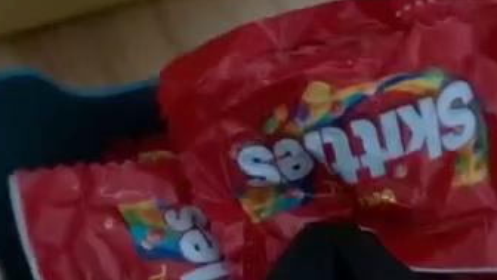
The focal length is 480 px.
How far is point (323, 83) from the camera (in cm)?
10.4
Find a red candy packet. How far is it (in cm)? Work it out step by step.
Position in the image: (133, 276)
Opposite edges: (31, 267), (216, 244)
Span in the image = √((216 - 31)² + (267 - 244)²) = 186 px
True span ≈ 3.8 cm
Depth = focal length × true span / span in the image = 480 × 3.8 / 186 = 9.8 cm
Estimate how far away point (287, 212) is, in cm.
10.4
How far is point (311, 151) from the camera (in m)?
0.104
